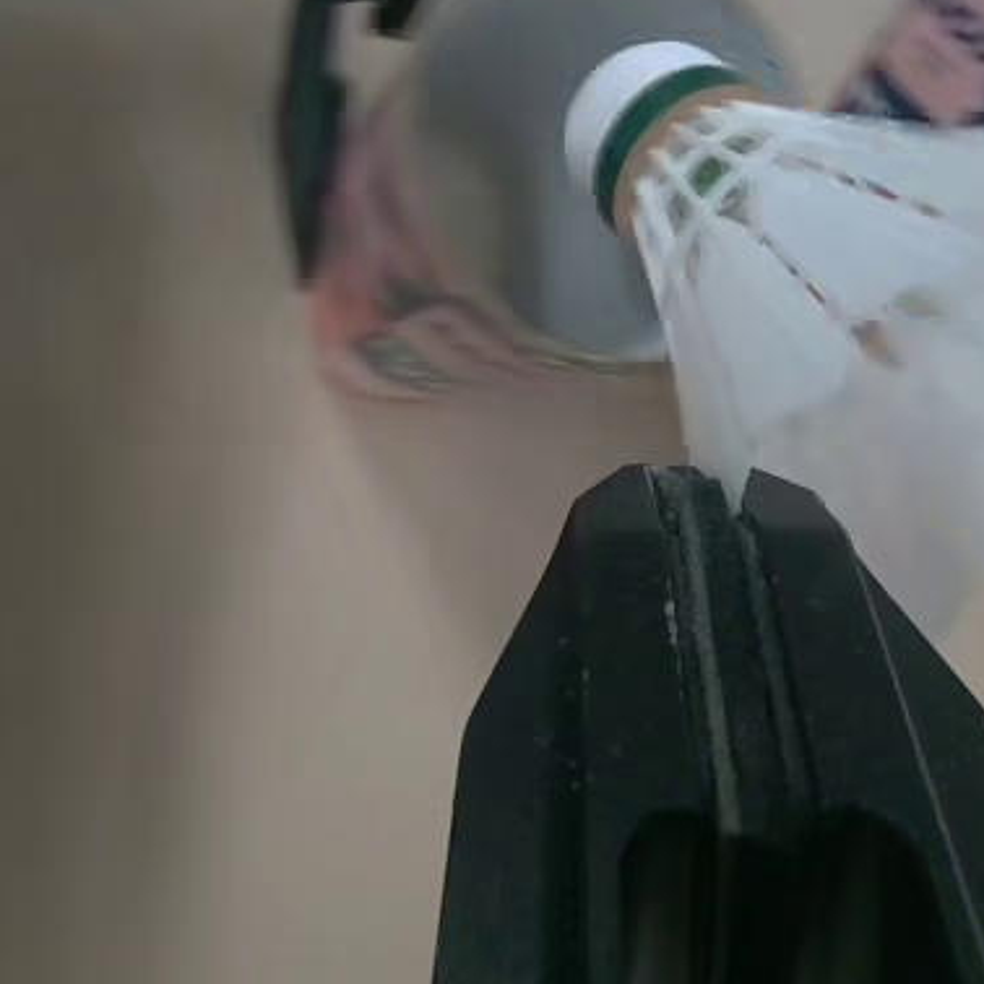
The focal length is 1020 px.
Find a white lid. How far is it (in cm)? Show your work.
Position in the image: (610, 89)
Opposite edges: (566, 153), (685, 45)
Size in pixels = √((685 - 566)² + (153 - 45)²) = 161 px
Actual size ≈ 2.0 cm
Distance from the camera = focal length × actual size / size in pixels = 1020 × 2.0 / 161 = 12.7 cm
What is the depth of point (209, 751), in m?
0.203
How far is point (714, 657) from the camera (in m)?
0.064
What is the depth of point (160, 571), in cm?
22.0
